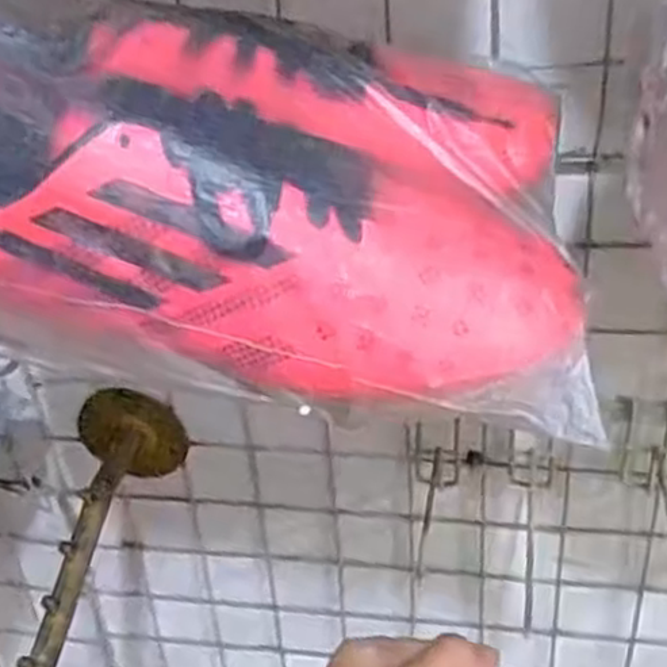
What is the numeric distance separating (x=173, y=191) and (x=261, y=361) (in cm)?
6.5

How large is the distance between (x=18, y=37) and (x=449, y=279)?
192mm

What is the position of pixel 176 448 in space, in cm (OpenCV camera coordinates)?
(-10.5, 7.7, 62.1)

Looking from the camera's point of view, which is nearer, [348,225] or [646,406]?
[348,225]

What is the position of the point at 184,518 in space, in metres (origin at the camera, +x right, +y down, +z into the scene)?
(-0.106, 0.132, 0.665)

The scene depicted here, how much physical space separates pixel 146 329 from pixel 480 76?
0.549 feet

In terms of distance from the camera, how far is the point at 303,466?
2.042 ft

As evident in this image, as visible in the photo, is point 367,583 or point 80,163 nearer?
point 80,163

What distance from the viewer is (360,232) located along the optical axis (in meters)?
0.31

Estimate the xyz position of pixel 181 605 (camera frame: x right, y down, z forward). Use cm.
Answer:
(-11.8, 21.1, 73.2)

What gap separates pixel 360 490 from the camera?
62.5 cm

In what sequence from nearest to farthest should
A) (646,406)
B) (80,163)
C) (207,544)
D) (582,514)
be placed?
(80,163), (646,406), (582,514), (207,544)

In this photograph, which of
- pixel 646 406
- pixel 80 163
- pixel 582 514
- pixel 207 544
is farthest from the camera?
pixel 207 544

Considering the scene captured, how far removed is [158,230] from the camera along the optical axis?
30.6cm

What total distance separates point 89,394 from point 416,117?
35.1cm

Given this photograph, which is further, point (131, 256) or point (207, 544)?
point (207, 544)

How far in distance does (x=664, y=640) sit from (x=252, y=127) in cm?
51.8

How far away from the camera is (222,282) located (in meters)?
0.31

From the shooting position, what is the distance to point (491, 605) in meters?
0.66

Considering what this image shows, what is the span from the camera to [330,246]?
1.001 feet

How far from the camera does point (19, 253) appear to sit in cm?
32.0

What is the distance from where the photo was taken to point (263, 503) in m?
0.64

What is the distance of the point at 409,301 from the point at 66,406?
1.257 feet
